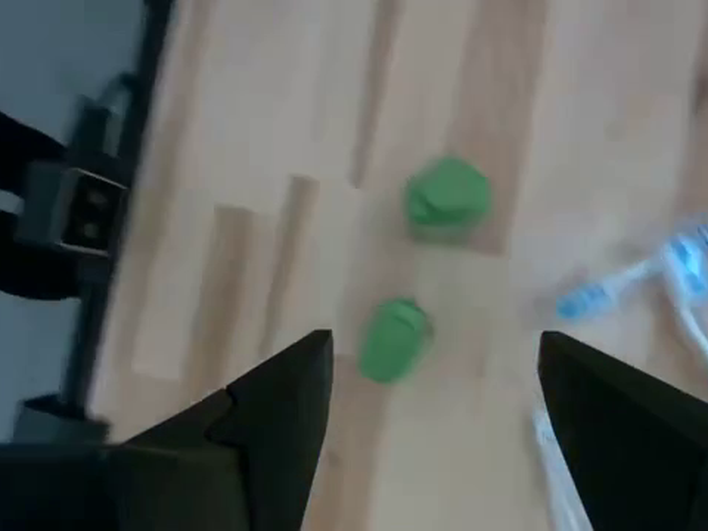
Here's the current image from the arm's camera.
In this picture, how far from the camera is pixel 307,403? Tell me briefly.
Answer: 0.085 meters.
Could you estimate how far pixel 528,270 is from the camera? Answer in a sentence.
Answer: The depth is 0.268 meters.
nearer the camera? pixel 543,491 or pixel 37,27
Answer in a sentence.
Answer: I'd say pixel 543,491.
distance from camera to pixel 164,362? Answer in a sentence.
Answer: The camera is 0.299 meters from pixel 164,362.
